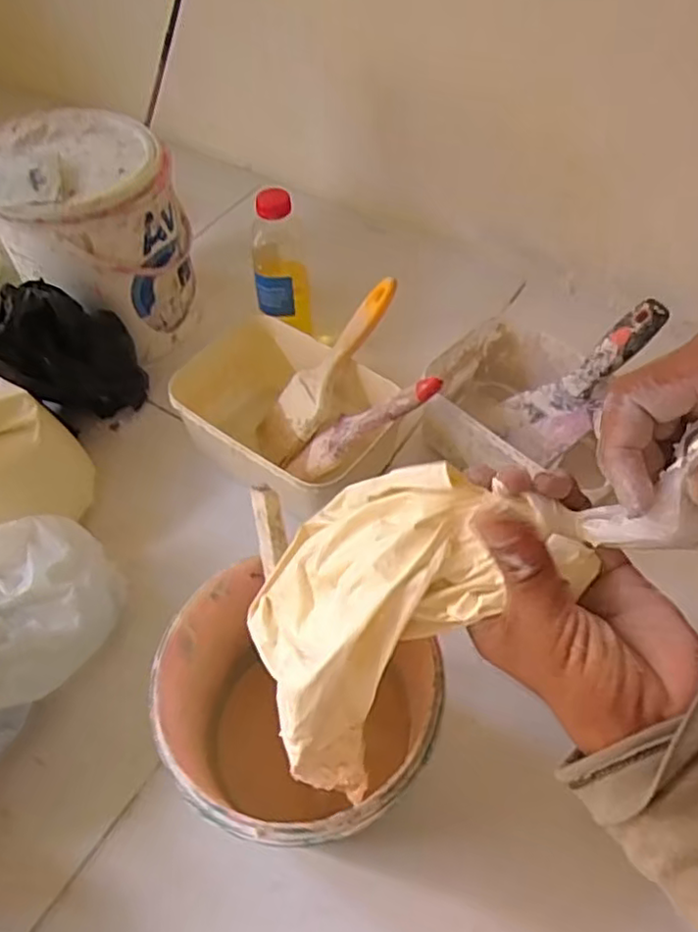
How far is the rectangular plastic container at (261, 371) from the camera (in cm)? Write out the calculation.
Edge pixels: (184, 364), (381, 468)
Physical span ≈ 21.3 cm
Span in pixels = √((381 − 184)² + (468 − 364)²) = 223 px
Focal length ≈ 660 px
Depth = focal length × physical span / span in pixels = 660 × 21.3 / 223 = 63.0 cm
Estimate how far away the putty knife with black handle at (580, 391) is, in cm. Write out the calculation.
Edge pixels: (516, 448), (661, 303)
Physical span ≈ 18.6 cm
Span in pixels = √((661 − 516)² + (448 − 303)²) = 205 px
Depth = focal length × physical span / span in pixels = 660 × 18.6 / 205 = 59.9 cm
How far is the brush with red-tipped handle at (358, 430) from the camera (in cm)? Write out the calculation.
Edge pixels: (295, 476), (430, 376)
Physical span ≈ 14.9 cm
Span in pixels = √((430 − 295)² + (476 − 376)²) = 168 px
Depth = focal length × physical span / span in pixels = 660 × 14.9 / 168 = 58.5 cm
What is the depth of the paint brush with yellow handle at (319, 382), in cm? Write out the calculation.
Edge pixels: (396, 286), (259, 450)
Physical span ≈ 19.8 cm
Span in pixels = √((396 − 259)² + (450 − 286)²) = 214 px
Depth = focal length × physical span / span in pixels = 660 × 19.8 / 214 = 61.1 cm
